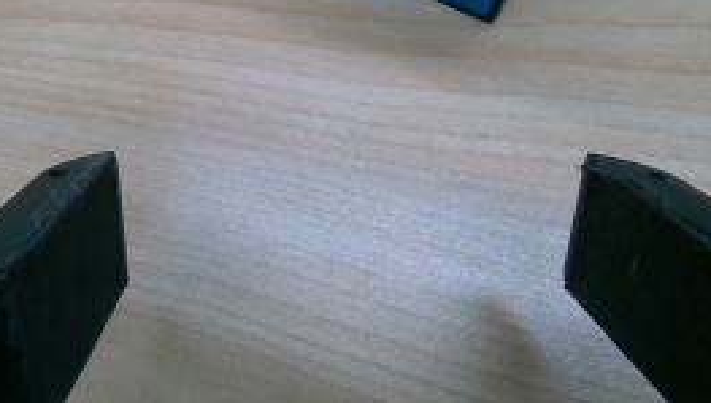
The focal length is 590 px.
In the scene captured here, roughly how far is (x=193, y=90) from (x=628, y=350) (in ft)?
0.330

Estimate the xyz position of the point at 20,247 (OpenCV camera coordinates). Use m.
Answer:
(-0.037, 0.005, 0.062)

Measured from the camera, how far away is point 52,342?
0.224 ft

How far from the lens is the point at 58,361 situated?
2.73 inches

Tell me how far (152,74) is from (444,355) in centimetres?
9.0

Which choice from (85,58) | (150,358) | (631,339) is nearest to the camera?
(631,339)

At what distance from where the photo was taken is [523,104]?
0.459 feet

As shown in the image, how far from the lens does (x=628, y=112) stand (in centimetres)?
14.1

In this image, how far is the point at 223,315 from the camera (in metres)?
0.112

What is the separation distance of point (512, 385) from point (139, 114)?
0.313 feet

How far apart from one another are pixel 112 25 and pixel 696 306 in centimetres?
13.3

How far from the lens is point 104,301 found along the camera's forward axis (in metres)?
0.082

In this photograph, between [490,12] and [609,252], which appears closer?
[609,252]

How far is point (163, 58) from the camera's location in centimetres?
13.7

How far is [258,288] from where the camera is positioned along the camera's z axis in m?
0.115

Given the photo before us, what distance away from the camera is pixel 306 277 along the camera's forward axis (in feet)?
0.382

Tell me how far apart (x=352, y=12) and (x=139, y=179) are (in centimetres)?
6.8

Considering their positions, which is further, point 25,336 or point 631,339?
point 631,339

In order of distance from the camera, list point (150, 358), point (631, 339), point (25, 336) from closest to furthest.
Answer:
point (25, 336) → point (631, 339) → point (150, 358)

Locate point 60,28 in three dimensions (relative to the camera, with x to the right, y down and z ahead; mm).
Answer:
(-74, -43, 138)

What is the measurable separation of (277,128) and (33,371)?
78 mm

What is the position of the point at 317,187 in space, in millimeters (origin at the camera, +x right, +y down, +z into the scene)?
(-8, -3, 125)

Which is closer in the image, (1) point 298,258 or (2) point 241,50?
(1) point 298,258
